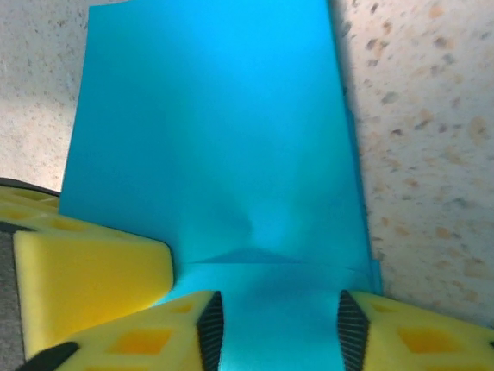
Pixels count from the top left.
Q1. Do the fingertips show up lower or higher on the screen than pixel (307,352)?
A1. higher

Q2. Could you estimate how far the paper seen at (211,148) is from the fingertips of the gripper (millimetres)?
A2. 53 millimetres

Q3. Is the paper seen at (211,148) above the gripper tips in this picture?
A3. yes

